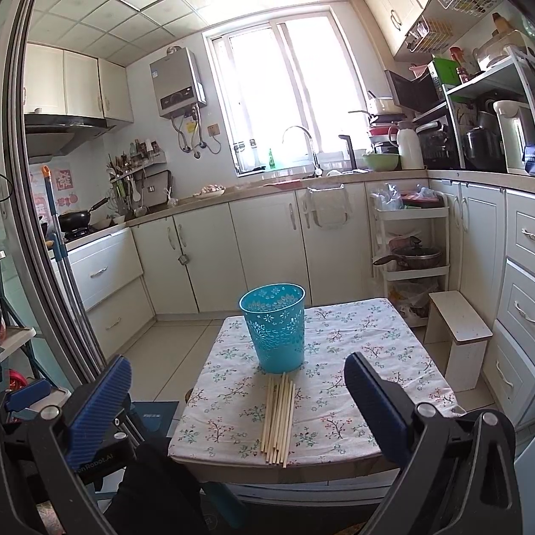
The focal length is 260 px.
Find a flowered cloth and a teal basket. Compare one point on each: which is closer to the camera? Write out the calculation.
Flowered cloth: pixel (222, 420), depth ≈ 42.9 cm
Teal basket: pixel (284, 324), depth ≈ 47.7 cm
Depths: 42.9 < 47.7
Answer: flowered cloth
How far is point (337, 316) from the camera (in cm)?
67.5
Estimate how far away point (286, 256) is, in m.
1.417
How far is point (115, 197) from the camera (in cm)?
197.7
